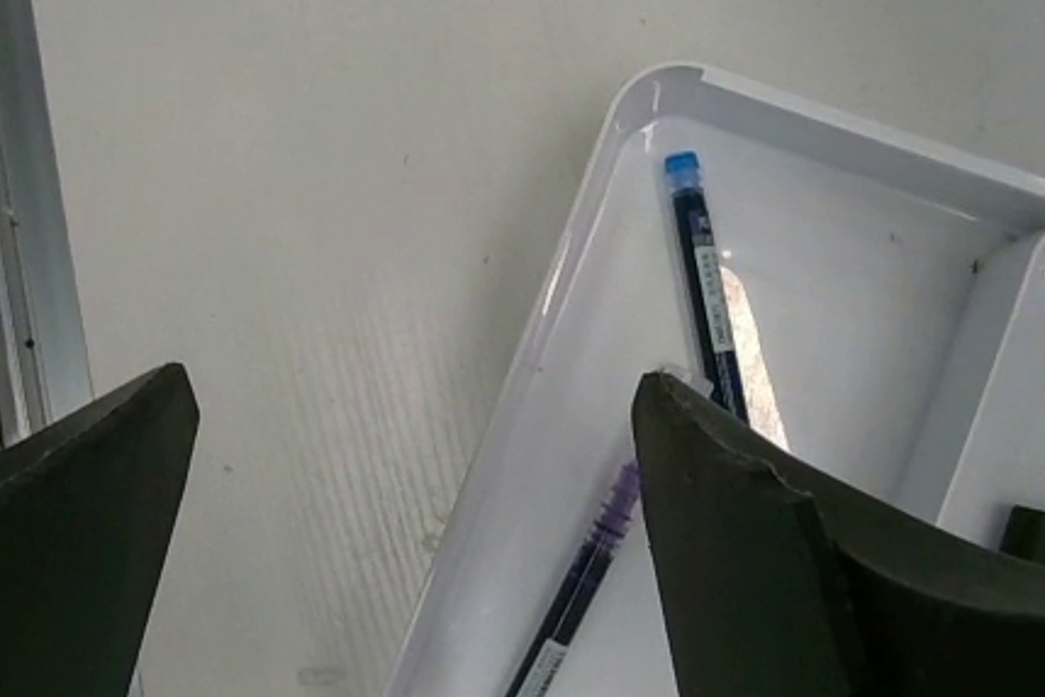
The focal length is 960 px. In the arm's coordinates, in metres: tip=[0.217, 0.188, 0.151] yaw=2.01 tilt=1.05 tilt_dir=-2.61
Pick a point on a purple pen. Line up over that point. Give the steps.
Purple pen: pixel (549, 654)
Where the gripper would land: (491, 413)
Gap right in the picture ≈ 0.014 m
Gap up in the picture ≈ -0.066 m
Picture right, in the arm's axes = (cos(yaw), sin(yaw)) = (cos(2.01), sin(2.01)) = (-0.425, 0.905)
Picture up, in the arm's axes = (-sin(yaw), cos(yaw)) = (-0.905, -0.425)
Move = gap right × picture right + gap up × picture up = 0.014 × (-0.425, 0.905) + (-0.066) × (-0.905, -0.425) = (0.054, 0.041) m
New position = tip + move = (0.217, 0.188) + (0.054, 0.041) = (0.271, 0.229) m
Length of the move = √(0.054² + 0.041²) = 0.068 m
Lined up before the move (within 0.02 m)? 0.068 ≥ 0.02, so no
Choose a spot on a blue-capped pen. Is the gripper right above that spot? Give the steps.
Blue-capped pen: pixel (707, 300)
Where the gripper would land: (491, 413)
Gap right in the picture ≈ 0.060 m
Gap up in the picture ≈ 0.033 m
Picture right, in the arm's axes = (cos(yaw), sin(yaw)) = (cos(2.01), sin(2.01)) = (-0.425, 0.905)
Picture up, in the arm's axes = (-sin(yaw), cos(yaw)) = (-0.905, -0.425)
Move = gap right × picture right + gap up × picture up = 0.060 × (-0.425, 0.905) + 0.033 × (-0.905, -0.425) = (-0.055, 0.040) m
New position = tip + move = (0.217, 0.188) + (-0.055, 0.040) = (0.162, 0.228) m
Length of the move = √((-0.055)² + 0.040²) = 0.068 m
Lined up (within 0.02 m)? 0.068 ≥ 0.02, so no
